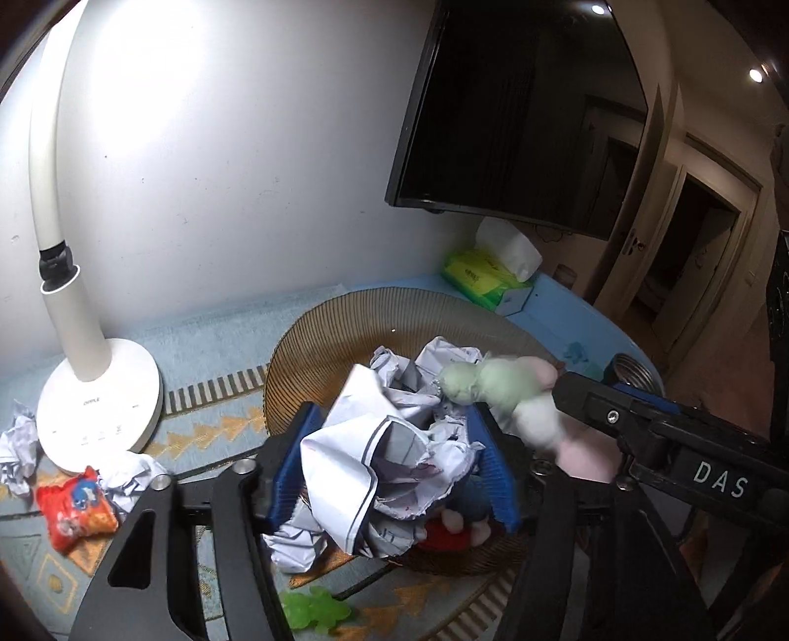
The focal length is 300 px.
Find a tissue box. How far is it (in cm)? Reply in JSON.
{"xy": [475, 272], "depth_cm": 47.6}
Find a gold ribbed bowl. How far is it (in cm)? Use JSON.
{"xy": [340, 332], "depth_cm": 27.3}
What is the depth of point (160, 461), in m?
0.169
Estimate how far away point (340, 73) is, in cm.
23.0
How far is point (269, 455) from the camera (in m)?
0.083
